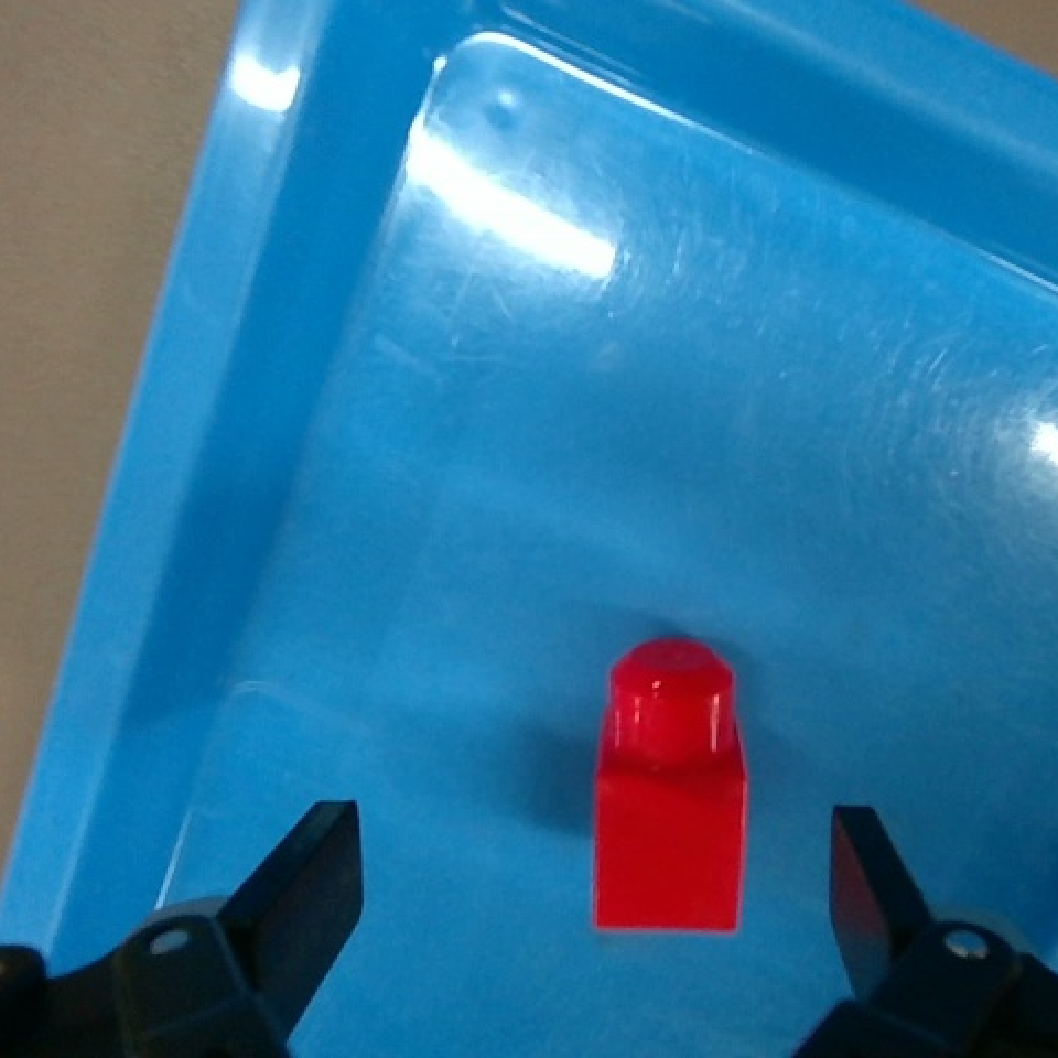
- Give your best guess for how wide the small red block is. Roughly is fine.
- ~0.03 m
- please estimate depth for the small red block
Roughly is fine.
- ~0.17 m
- Determine the distance from the blue tray at x=818, y=329 to the small red block at x=673, y=792. Roughly is fine.
- ~0.10 m
- How long would the small red block be if I held it up to a ruler? Roughly is fine.
- ~0.06 m
